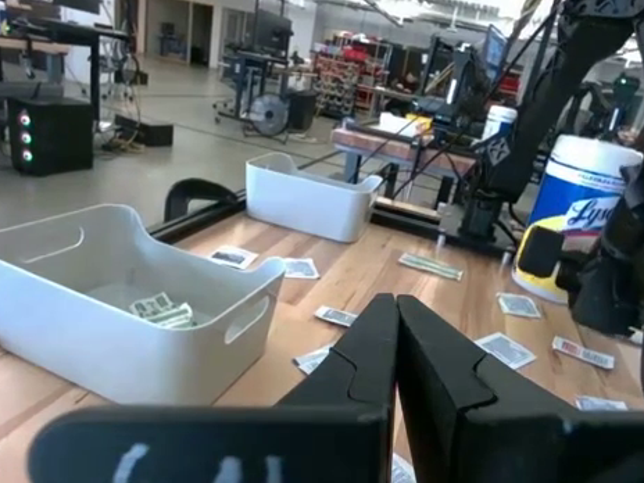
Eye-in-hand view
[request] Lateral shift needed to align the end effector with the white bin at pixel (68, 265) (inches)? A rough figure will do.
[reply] left: 10
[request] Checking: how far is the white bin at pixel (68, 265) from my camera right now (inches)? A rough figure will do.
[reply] 15
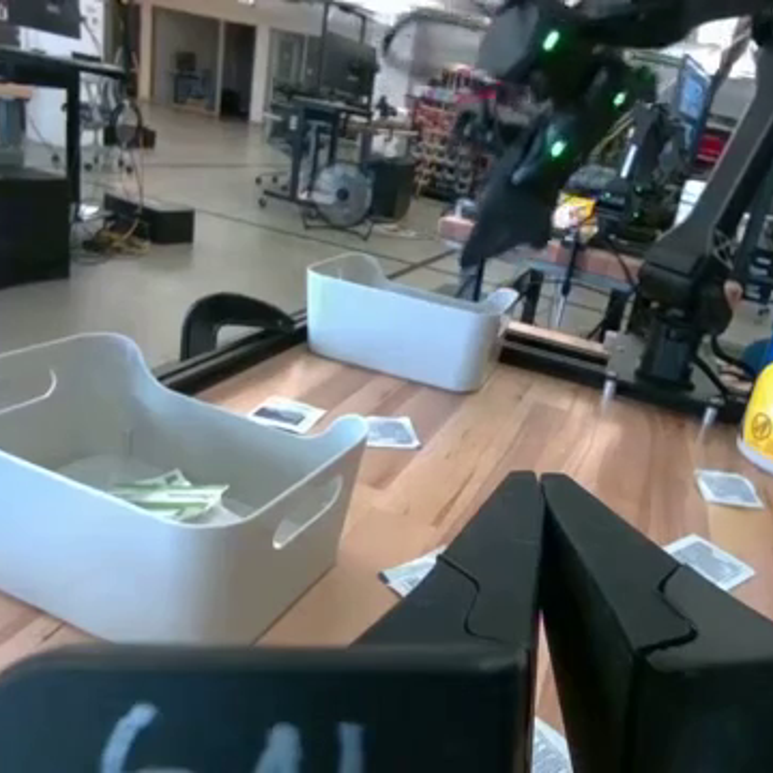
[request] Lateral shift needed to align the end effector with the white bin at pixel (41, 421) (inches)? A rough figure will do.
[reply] left: 10
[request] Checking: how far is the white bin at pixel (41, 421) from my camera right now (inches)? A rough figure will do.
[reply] 15
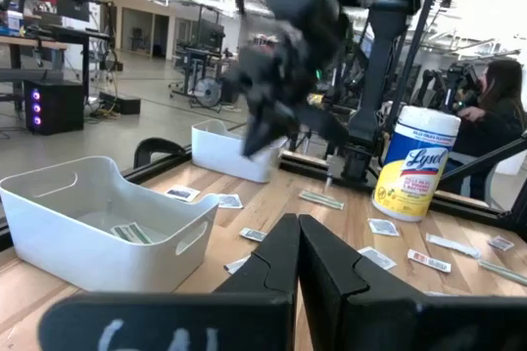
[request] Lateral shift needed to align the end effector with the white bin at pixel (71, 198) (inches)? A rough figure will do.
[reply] left: 10
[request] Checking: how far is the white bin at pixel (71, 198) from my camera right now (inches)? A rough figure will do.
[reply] 16
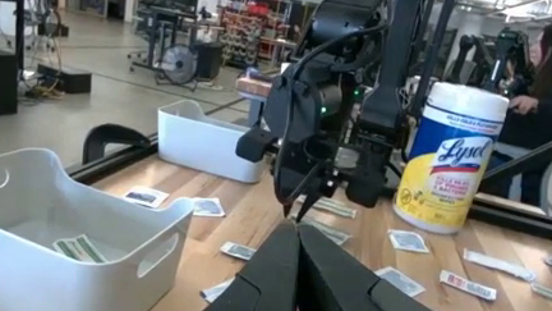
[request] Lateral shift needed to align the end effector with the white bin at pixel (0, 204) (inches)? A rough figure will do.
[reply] left: 10
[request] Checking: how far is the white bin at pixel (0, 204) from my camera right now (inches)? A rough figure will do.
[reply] 16
